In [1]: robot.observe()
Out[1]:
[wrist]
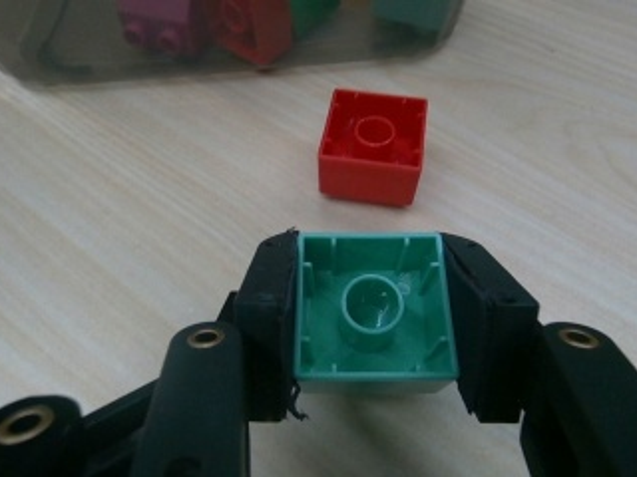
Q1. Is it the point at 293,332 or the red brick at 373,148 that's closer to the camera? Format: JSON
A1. {"value": "point at 293,332"}

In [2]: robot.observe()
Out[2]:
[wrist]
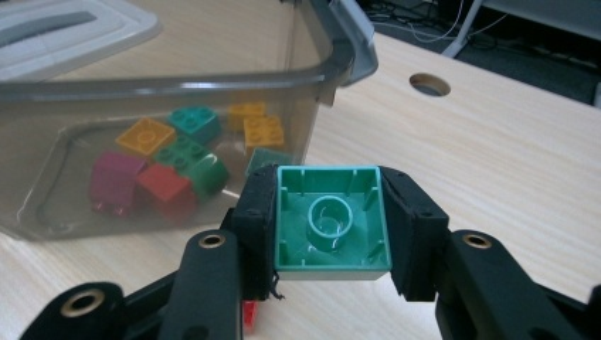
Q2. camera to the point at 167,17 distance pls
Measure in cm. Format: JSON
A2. {"value_cm": 23.9}

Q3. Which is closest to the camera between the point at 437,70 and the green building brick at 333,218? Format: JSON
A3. {"value": "green building brick at 333,218"}

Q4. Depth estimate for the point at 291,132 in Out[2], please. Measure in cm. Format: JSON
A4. {"value_cm": 16.1}

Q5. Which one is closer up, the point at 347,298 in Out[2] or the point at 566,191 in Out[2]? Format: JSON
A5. {"value": "point at 347,298 in Out[2]"}

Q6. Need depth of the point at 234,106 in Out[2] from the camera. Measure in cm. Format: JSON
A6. {"value_cm": 13.2}

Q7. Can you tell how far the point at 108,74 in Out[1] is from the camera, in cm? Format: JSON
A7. {"value_cm": 17.7}

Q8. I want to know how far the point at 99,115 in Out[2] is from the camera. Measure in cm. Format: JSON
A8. {"value_cm": 12.1}

